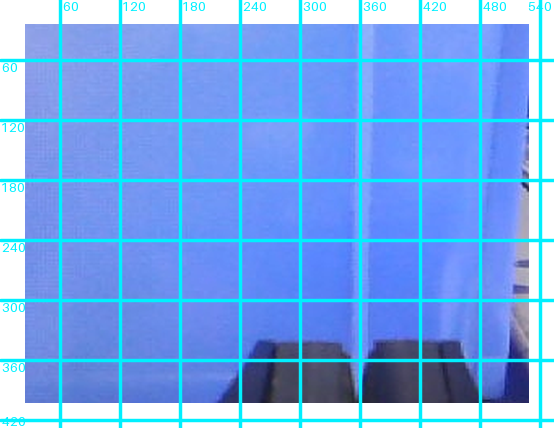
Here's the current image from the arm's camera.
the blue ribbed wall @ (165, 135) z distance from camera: 18.3 cm.
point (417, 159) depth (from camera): 18.6 cm.
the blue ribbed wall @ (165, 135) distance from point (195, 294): 4.1 cm.
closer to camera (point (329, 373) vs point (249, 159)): Point (329, 373).
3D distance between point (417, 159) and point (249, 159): 3.9 cm.
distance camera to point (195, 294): 19.9 cm.
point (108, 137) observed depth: 18.3 cm.
